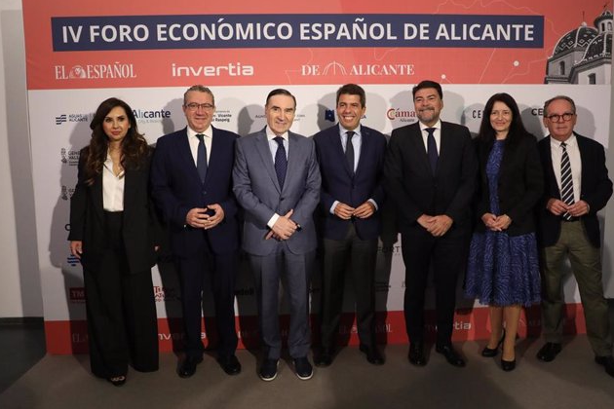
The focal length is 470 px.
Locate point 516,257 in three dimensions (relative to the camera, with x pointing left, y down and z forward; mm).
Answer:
(-1377, 349, 3078)

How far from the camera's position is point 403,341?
3732 millimetres

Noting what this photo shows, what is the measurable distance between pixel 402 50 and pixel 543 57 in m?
1.09

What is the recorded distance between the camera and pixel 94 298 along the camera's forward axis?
124 inches

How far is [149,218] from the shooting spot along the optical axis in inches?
122

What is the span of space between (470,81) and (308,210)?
170 cm

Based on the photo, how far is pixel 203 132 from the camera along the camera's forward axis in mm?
3057

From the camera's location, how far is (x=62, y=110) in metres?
3.49

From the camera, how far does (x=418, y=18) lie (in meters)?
3.51

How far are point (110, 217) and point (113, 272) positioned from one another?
368 mm

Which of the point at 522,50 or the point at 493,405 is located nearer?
the point at 493,405

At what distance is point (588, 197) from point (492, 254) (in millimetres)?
732

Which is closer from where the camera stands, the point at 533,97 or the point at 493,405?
the point at 493,405

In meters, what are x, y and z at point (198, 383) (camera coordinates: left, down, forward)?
(0.71, 1.18, 3.12)

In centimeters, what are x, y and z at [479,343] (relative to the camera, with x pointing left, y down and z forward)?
(-136, 109, 369)

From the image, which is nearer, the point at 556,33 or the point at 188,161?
the point at 188,161

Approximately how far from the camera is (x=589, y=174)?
311 cm

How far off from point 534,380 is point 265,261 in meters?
1.92

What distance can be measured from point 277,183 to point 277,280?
2.11 feet

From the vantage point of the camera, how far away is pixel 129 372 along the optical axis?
332 centimetres

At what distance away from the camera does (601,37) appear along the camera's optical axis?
354cm
